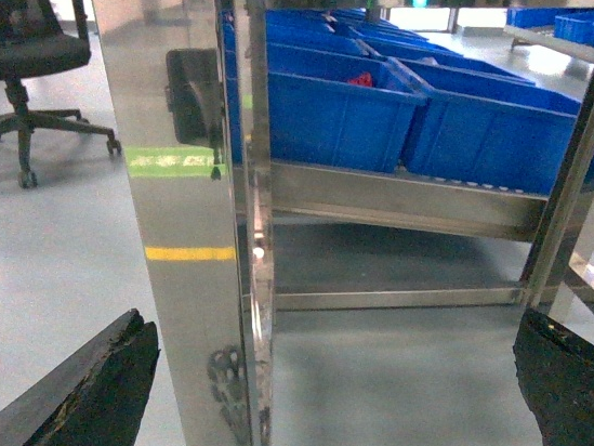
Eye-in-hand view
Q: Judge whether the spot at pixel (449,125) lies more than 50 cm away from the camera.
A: yes
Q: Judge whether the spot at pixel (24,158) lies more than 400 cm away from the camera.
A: no
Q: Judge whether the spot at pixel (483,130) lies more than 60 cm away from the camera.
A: yes
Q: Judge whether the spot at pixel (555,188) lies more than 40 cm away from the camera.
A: yes
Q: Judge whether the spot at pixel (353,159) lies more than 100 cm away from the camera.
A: no
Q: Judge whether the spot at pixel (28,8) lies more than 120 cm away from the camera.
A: yes
